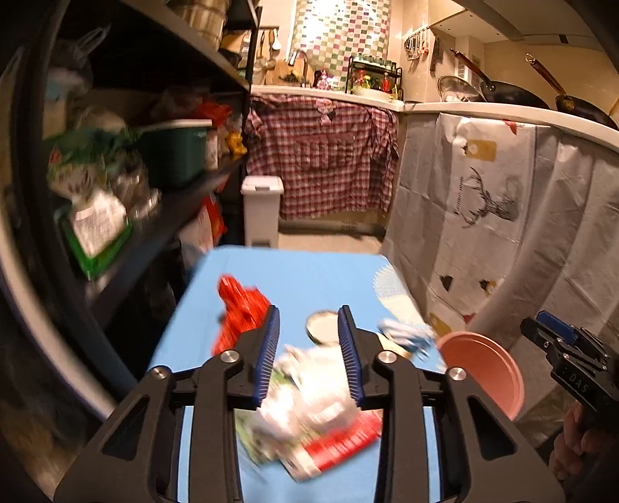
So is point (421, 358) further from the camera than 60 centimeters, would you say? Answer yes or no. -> no
